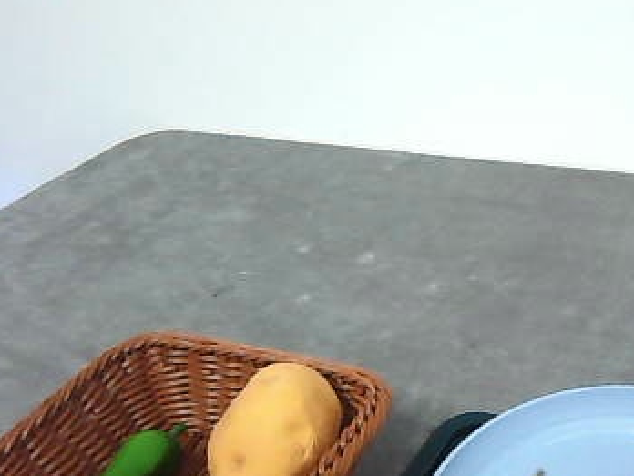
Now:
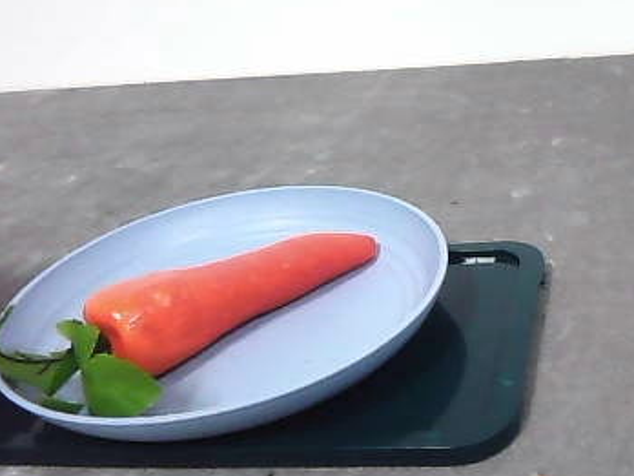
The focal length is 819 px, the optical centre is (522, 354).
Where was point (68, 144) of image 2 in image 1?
[425, 237]
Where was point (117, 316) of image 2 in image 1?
out of view
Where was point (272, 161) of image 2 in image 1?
[615, 301]
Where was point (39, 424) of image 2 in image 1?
out of view
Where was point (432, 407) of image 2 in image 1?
out of view
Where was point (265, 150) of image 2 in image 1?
[607, 284]
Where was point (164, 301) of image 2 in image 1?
out of view
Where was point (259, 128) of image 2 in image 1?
[598, 249]
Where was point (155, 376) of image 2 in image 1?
out of view
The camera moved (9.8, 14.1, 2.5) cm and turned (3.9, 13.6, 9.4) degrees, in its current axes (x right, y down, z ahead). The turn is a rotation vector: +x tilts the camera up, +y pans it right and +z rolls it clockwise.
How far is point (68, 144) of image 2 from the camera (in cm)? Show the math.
Same point in image 1: (425, 237)
Lens distortion: small
With the camera's turn undone = (425, 237) rotated by (-3.9, -13.6, -9.4) degrees = (206, 323)
Disparity in y = 323 - 144 = 179 px
Pixels from centre = 323 - 354 = -31 px
Depth = (focal length * move down - pixels from centre * move ahead) / disparity = (819 * 14.1 - (-31) * 2.5) / 179 = (11547.9 - (-77.5)) / 179 = 11625.4 / 179 = 64.9 cm
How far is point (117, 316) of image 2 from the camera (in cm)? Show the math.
Same point in image 1: out of view, so can't triangulate
Depth ~ 33.3 cm
